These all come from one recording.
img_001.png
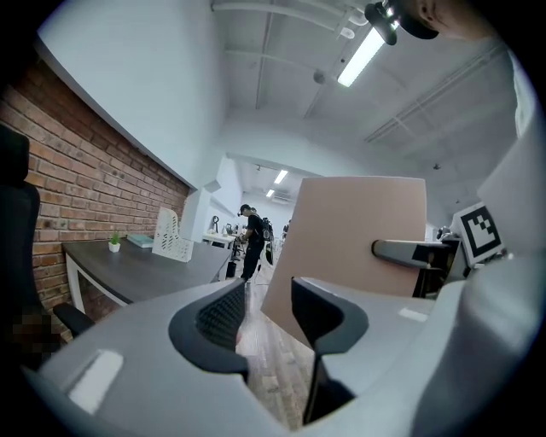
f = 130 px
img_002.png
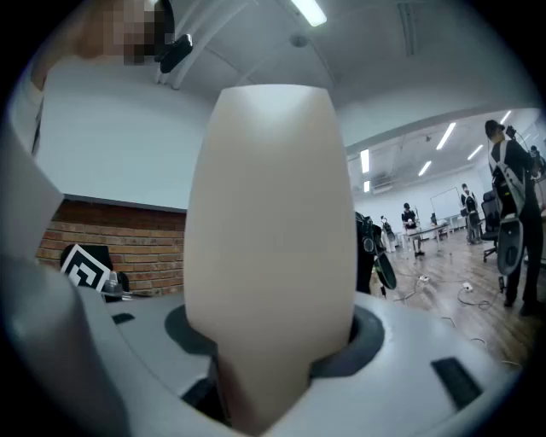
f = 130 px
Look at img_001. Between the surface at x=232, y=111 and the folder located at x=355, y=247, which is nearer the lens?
The folder located at x=355, y=247

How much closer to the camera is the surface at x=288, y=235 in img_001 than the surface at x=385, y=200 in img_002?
398.3 centimetres

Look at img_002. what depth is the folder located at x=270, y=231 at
5.7 centimetres

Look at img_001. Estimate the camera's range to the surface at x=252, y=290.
200.1 centimetres

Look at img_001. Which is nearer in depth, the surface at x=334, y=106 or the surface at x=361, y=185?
The surface at x=361, y=185

